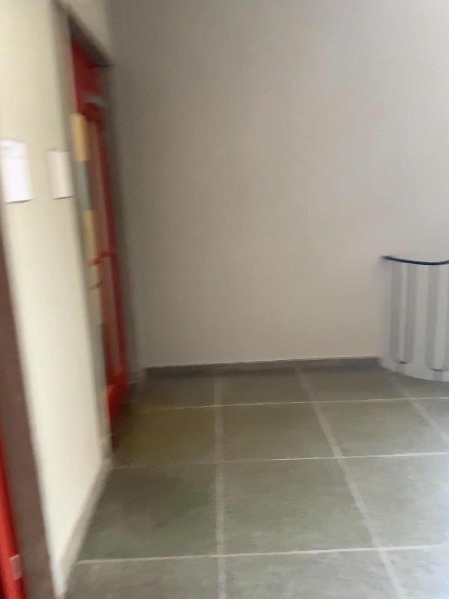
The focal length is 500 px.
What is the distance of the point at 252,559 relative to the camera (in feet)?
6.78

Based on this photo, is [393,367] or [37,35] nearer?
[37,35]

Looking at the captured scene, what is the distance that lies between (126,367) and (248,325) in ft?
3.42

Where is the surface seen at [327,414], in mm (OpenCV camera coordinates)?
(685, 782, 3344)

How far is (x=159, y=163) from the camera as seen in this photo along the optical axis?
12.6 ft

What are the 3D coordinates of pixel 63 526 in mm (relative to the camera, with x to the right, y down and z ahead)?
(-686, 967, 2104)

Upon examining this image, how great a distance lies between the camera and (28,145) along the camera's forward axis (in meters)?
1.94

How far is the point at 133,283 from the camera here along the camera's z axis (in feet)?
13.2

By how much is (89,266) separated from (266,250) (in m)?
1.61

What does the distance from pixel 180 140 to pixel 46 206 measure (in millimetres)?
1893

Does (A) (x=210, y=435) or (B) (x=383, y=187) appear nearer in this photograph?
(A) (x=210, y=435)

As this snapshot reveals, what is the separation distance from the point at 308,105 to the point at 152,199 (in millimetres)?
1391

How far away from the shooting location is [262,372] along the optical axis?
13.6ft

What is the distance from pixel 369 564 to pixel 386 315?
2446 mm

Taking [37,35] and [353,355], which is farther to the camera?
[353,355]

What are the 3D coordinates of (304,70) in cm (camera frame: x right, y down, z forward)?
(59, -170, 371)

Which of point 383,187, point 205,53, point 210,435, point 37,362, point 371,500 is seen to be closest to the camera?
point 37,362

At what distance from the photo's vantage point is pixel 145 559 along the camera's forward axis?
2096 millimetres

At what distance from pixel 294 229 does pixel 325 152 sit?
24.9 inches

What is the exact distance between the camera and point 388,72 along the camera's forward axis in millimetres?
3725

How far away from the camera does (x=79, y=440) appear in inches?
95.2

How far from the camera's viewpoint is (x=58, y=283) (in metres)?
2.24

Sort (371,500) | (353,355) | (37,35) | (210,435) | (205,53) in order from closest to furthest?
(37,35) < (371,500) < (210,435) < (205,53) < (353,355)
